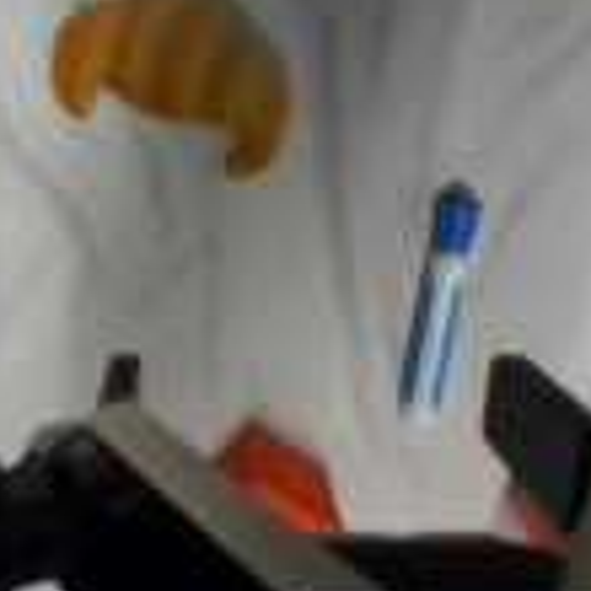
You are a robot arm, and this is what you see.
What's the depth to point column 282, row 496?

Point column 282, row 496 is at a depth of 33.2 cm.

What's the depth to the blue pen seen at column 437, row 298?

The blue pen seen at column 437, row 298 is at a depth of 34.4 cm.

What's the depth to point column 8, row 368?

Point column 8, row 368 is at a depth of 33.4 cm.

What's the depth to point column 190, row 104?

Point column 190, row 104 is at a depth of 27.6 cm.

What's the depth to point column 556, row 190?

Point column 556, row 190 is at a depth of 33.9 cm.

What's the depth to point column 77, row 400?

Point column 77, row 400 is at a depth of 34.7 cm.

